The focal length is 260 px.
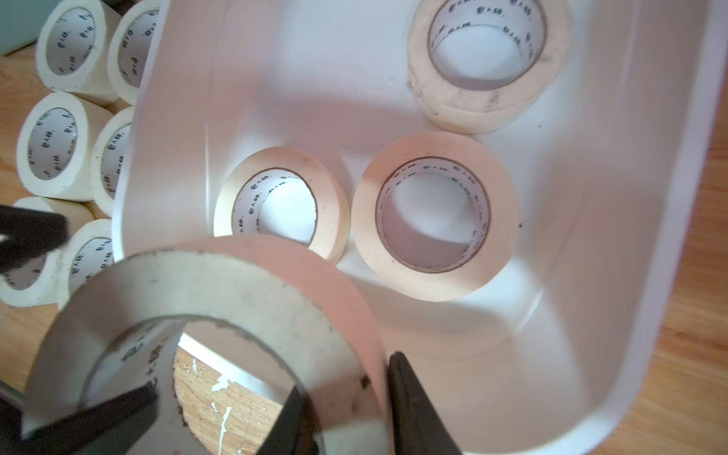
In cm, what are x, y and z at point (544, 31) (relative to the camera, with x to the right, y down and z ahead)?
(12.0, -11.4, 16.2)

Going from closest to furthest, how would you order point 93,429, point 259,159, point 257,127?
point 93,429, point 259,159, point 257,127

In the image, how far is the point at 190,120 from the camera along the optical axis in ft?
0.725

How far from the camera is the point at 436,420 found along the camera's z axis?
0.191 feet

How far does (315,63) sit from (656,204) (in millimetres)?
259

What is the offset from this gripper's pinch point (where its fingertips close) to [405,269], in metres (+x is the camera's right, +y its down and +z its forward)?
(0.033, -0.021, 0.079)

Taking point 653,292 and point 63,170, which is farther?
point 63,170

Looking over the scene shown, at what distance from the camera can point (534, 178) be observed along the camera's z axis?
195 millimetres

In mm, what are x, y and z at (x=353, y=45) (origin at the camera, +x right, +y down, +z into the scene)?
(-3, -153, 236)

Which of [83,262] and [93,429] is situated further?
[83,262]

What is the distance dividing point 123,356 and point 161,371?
24 millimetres

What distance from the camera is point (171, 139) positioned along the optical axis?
0.672 ft

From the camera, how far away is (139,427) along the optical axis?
0.082m

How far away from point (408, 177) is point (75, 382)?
0.616ft

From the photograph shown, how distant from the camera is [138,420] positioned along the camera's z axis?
8.0cm

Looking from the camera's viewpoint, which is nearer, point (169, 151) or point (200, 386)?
point (169, 151)

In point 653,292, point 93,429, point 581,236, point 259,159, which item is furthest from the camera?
point 259,159

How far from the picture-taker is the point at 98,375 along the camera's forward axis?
6.9 cm

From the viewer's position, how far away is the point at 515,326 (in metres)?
0.187

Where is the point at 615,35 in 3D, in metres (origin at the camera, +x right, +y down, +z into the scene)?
(0.172, -0.116, 0.168)

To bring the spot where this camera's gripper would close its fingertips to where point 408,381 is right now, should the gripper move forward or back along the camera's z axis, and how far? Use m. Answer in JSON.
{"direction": "back", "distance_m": 0.025}

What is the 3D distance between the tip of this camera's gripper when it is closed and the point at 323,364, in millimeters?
41

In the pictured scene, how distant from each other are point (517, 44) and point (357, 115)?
128 mm

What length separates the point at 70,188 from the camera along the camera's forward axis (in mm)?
268

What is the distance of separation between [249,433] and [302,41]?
36.3 centimetres

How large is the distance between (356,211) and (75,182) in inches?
12.07

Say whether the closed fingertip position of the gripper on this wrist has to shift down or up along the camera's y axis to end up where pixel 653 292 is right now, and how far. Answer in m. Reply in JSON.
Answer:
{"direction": "up", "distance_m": 0.022}
